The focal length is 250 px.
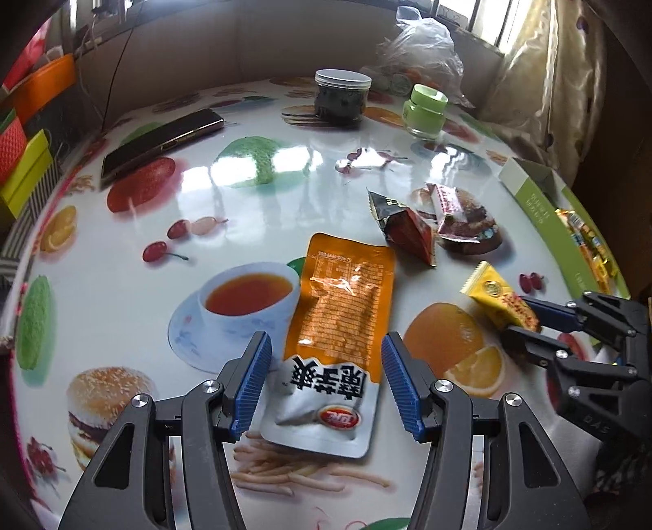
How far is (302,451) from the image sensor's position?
3.98 inches

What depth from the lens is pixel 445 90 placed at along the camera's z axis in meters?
0.355

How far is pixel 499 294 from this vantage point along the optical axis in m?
0.136

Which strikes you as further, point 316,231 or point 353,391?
point 316,231

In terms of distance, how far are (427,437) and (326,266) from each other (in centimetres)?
10.7

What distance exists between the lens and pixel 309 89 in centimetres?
34.4

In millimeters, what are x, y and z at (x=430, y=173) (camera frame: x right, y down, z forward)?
(112, -106, 232)

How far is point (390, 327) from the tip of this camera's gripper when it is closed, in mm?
40

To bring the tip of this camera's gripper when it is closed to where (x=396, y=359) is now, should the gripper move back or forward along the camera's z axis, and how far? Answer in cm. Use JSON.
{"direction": "back", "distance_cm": 3.6}

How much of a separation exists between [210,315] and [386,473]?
13.0 cm

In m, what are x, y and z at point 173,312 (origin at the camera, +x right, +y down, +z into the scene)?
(-0.091, 0.023, 0.130)

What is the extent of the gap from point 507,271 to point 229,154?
27.8cm

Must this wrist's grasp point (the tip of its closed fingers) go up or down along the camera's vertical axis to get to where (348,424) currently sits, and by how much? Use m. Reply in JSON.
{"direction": "down", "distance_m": 0.039}

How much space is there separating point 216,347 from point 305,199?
0.411 ft

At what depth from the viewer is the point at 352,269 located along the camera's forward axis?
0.486 ft

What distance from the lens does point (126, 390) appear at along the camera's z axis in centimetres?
10.0

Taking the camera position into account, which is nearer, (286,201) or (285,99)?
(286,201)

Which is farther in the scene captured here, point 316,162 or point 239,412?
point 316,162

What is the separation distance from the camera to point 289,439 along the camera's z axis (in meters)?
0.102

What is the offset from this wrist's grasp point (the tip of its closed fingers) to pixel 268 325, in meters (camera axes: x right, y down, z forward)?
(-0.030, -0.007, 0.003)

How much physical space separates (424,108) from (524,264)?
0.715ft

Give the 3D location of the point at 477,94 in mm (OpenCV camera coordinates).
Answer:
(470, -549, 510)

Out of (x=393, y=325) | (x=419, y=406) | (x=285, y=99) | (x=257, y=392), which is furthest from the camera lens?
(x=285, y=99)

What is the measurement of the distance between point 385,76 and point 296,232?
1.382 ft

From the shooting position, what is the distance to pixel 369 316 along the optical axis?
135 mm

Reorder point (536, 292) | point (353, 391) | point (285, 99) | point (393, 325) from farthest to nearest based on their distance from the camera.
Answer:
point (285, 99) > point (536, 292) > point (393, 325) > point (353, 391)
